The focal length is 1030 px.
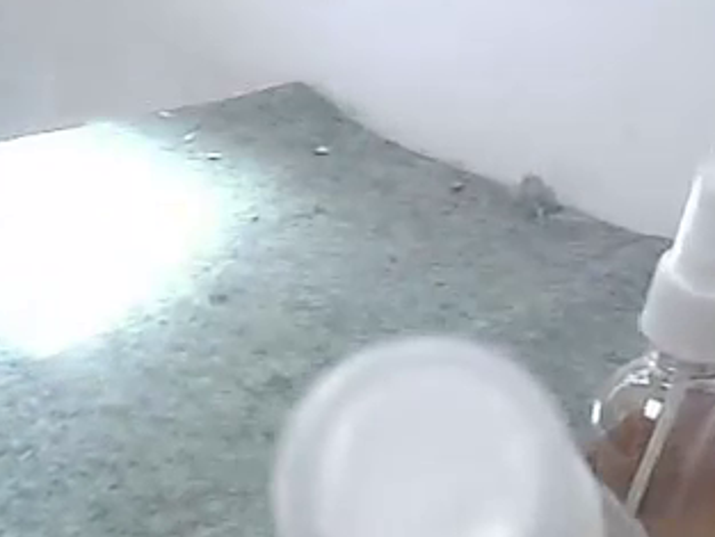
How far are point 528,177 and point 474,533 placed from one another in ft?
1.874

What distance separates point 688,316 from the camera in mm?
223

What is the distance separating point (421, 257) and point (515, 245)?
0.059 meters

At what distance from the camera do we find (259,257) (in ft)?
1.862

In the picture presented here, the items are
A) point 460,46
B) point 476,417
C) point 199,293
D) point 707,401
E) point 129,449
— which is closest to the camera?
point 476,417

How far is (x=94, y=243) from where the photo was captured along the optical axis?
1.911 feet

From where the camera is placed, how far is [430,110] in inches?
28.99

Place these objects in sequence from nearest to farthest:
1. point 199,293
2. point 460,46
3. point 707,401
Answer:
point 707,401 → point 199,293 → point 460,46

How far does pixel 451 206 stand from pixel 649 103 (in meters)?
0.135

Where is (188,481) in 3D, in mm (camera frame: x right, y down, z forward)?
(-61, 77, 377)

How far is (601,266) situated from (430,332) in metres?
0.125

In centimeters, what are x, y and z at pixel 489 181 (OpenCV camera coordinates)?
(8.8, -5.8, 68.4)

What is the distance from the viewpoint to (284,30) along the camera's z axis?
85.2cm

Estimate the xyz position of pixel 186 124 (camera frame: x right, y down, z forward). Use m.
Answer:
(-0.121, -0.102, 0.776)

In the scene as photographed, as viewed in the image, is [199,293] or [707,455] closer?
[707,455]

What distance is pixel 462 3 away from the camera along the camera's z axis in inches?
27.00

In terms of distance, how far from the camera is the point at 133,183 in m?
0.669

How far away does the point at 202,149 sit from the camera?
2.401 ft

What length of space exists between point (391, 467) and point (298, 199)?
0.555 metres

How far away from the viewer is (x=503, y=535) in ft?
0.305

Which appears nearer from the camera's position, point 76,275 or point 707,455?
point 707,455

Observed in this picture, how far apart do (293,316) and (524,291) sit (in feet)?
0.397

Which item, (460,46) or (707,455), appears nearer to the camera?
(707,455)
